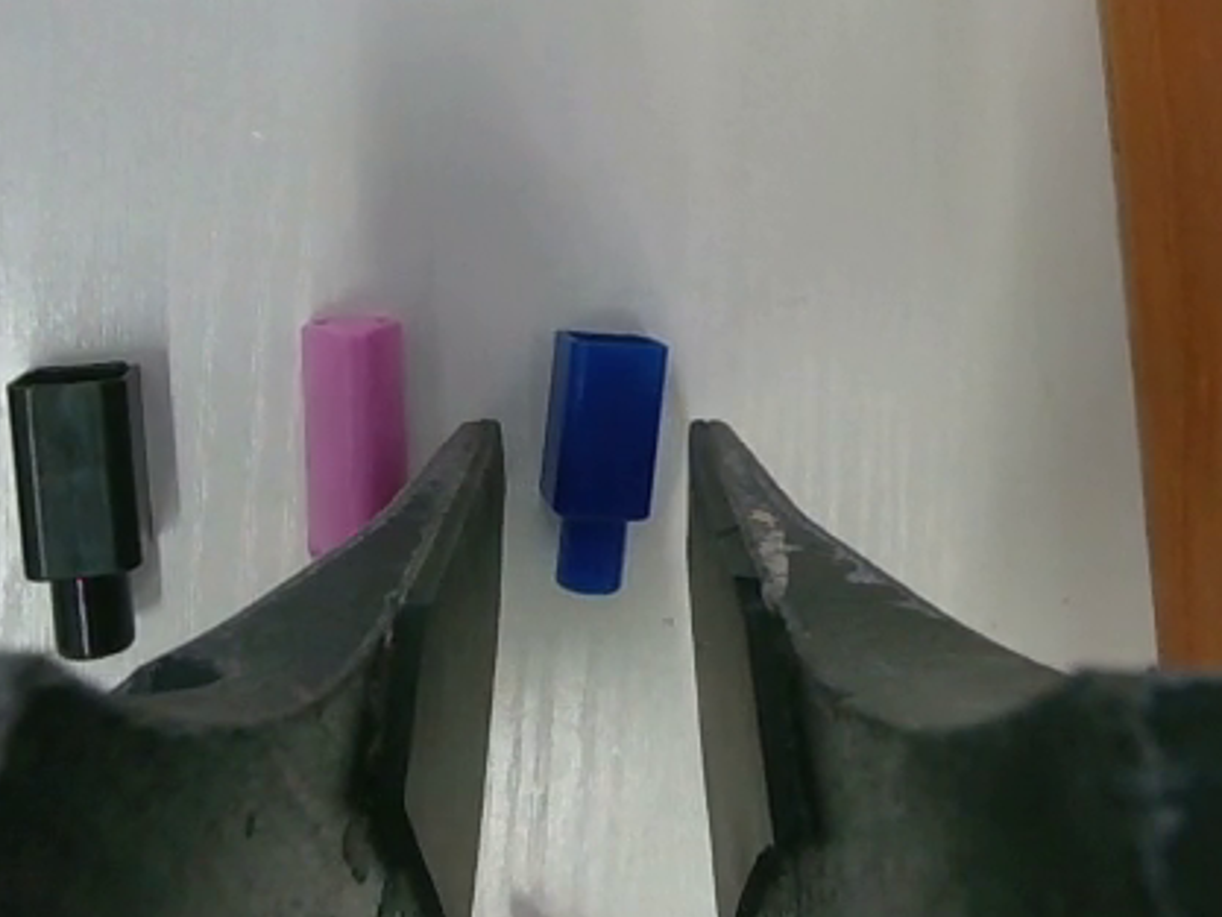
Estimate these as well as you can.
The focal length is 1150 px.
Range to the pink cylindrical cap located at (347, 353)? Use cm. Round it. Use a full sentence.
The pink cylindrical cap located at (347, 353) is at a depth of 14cm.

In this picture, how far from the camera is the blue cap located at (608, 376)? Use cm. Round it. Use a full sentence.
In this image, the depth of the blue cap located at (608, 376) is roughly 14cm.

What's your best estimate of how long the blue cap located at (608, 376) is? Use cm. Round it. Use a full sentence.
The estimated length of the blue cap located at (608, 376) is 3cm.

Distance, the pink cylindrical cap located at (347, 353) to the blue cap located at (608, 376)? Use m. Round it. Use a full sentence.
The distance separating the pink cylindrical cap located at (347, 353) and the blue cap located at (608, 376) is roughly 0.03m.

